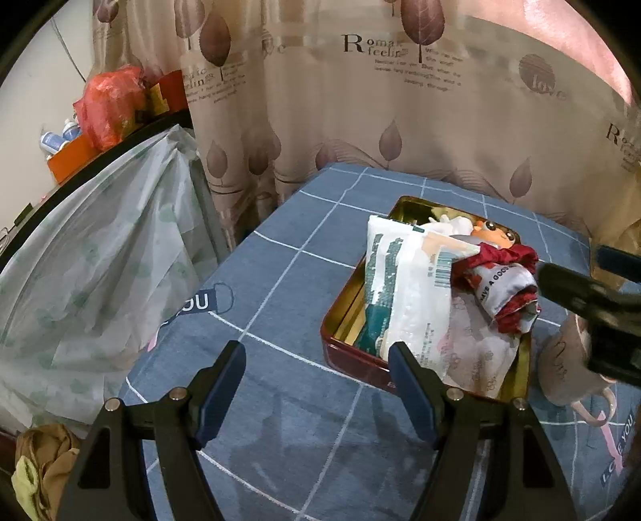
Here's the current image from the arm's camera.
- measured distance the leaf-print curtain located at <400, 100> to pixel <186, 258> (inches): 24.4
- closer: pixel <357, 463> or pixel <403, 184>: pixel <357, 463>
- depth at the leaf-print curtain located at <400, 100> (inches): 13.6
- pixel <228, 426> observed depth (inches): 6.8
